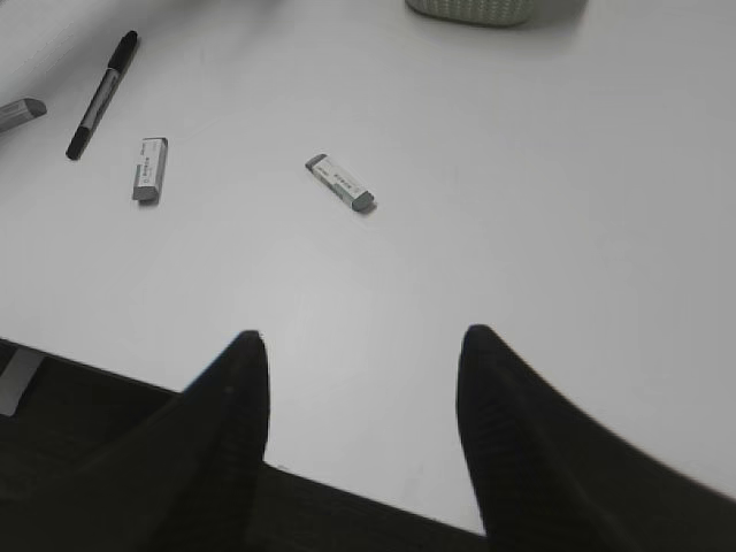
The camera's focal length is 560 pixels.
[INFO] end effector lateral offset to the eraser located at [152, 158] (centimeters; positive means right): -15.3
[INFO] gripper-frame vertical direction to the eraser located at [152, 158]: down
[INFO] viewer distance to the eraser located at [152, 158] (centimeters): 42.5
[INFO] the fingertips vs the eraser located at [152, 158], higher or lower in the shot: lower
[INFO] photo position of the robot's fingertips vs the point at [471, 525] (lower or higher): higher
